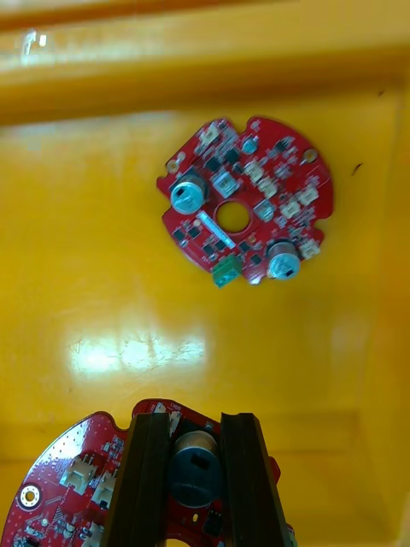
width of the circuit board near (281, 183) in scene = 8.9 centimetres
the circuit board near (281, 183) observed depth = 17.2 centimetres
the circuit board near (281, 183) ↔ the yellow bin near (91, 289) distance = 13.2 centimetres
